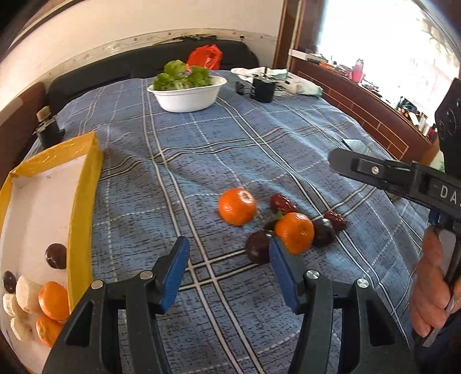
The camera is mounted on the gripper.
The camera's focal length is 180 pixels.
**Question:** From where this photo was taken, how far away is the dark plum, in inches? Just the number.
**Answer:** 5.3

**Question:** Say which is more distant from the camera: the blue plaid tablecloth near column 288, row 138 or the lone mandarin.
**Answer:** blue plaid tablecloth

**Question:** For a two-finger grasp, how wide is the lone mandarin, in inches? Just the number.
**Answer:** 1.3

